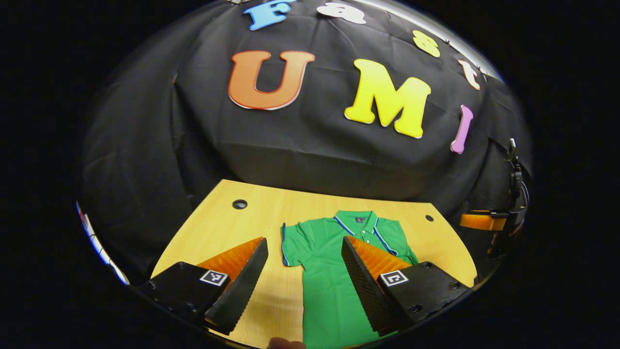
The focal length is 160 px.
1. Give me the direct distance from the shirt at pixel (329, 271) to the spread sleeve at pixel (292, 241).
5.4 in
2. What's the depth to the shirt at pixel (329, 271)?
11.7 in
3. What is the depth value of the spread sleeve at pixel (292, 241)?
14.9 in
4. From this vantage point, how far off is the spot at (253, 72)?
16.0 in
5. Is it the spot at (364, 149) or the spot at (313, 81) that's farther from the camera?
the spot at (364, 149)
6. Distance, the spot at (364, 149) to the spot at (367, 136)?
2.1 in
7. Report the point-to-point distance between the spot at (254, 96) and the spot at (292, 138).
9.0 in
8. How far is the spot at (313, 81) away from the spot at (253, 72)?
8.8 in
